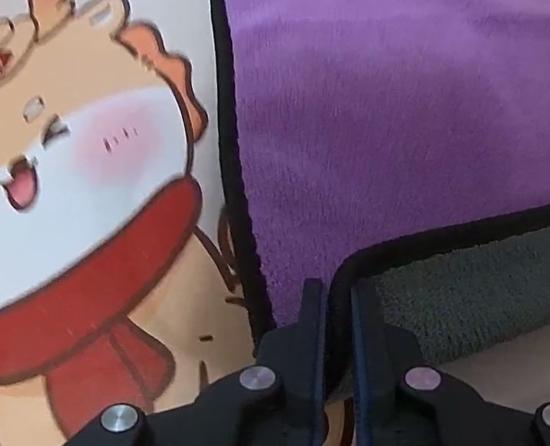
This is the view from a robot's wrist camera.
Measured from the camera, the spot at pixel (x=126, y=68) is 7.4 inches away.
The spot at pixel (x=293, y=431) sits 2.7 inches from the camera.
From the viewpoint of this photo, the spot at pixel (x=279, y=398) is 3.0 inches away.
The spot at pixel (x=46, y=35) lies at roughly 7.6 inches from the camera.
A string stretched from the spot at pixel (x=293, y=431) to the spot at pixel (x=279, y=398) would measure 0.3 inches.
Looking through the camera, the spot at pixel (x=1, y=172) is about 6.9 inches away.
The actual distance between the spot at pixel (x=46, y=35) and the spot at pixel (x=481, y=135) is close to 8.7 inches.
The spot at pixel (x=333, y=14) lies at roughly 7.6 inches from the camera.
